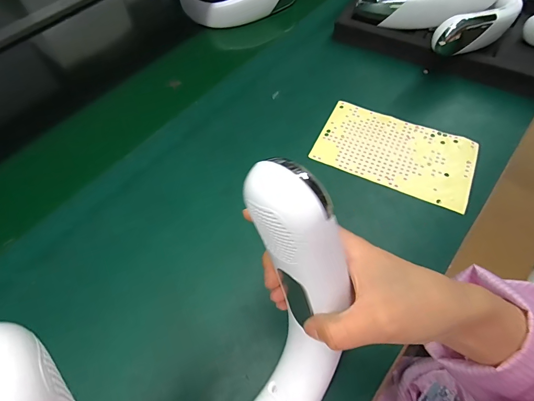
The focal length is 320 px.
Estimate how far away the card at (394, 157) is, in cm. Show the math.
Endpoints: (324, 126), (473, 179)
True span ≈ 19.9 cm
Span in pixels = √((473 - 324)² + (179 - 126)²) = 158 px
Distance from the camera = focal length · true span / span in pixels = 320 · 19.9 / 158 = 40.3 cm
